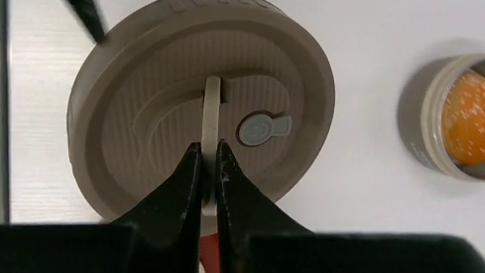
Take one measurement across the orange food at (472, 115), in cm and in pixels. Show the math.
True size ≈ 8.4 cm
Edges: (472, 71), (472, 164)
Size in pixels = 164 − 71 = 93 px
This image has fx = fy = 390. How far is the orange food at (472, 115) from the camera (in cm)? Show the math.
Distance = focal length × true size / size in pixels = 390 × 8.4 / 93 = 35.2 cm
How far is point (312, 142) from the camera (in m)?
0.183
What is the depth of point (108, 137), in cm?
14.5
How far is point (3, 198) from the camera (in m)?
0.318
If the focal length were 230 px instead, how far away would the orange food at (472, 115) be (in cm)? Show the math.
Distance = focal length × true size / size in pixels = 230 × 8.4 / 93 = 20.8 cm
